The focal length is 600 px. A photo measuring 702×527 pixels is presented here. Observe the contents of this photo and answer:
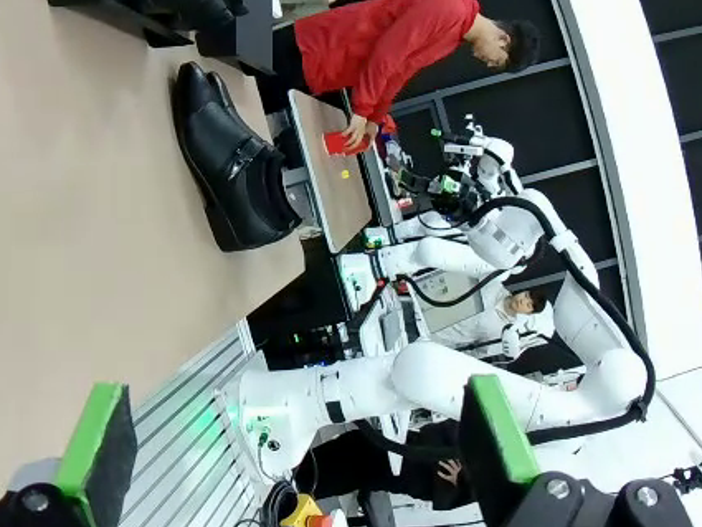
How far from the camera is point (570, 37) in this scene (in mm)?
3974

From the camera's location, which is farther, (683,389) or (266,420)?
(683,389)

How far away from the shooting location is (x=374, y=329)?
235.4cm

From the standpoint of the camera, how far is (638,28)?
380.2cm

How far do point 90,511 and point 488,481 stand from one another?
0.082 metres

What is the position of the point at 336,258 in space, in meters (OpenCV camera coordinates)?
(-0.052, -0.017, 2.112)

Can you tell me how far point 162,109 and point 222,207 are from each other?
151 millimetres

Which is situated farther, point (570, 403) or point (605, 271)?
point (605, 271)

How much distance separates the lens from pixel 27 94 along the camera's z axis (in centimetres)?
45.0

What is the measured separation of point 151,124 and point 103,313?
275mm

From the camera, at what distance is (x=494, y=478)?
0.387 feet

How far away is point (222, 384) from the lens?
3.367ft

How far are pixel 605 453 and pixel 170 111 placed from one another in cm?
367.3

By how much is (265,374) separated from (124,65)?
643 mm

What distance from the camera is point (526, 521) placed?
0.303ft

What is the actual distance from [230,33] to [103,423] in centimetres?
86.8

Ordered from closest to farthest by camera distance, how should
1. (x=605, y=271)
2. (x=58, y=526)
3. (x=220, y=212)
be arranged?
(x=58, y=526)
(x=220, y=212)
(x=605, y=271)

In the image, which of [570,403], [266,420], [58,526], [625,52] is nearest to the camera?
[58,526]

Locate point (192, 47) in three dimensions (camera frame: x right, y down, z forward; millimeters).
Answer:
(-242, -333, 860)

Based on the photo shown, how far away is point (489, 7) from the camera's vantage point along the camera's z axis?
4078mm

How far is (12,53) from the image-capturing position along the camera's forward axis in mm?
436

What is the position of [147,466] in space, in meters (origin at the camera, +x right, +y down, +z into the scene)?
(-0.269, 0.278, 0.747)

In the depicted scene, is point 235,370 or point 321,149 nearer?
point 235,370
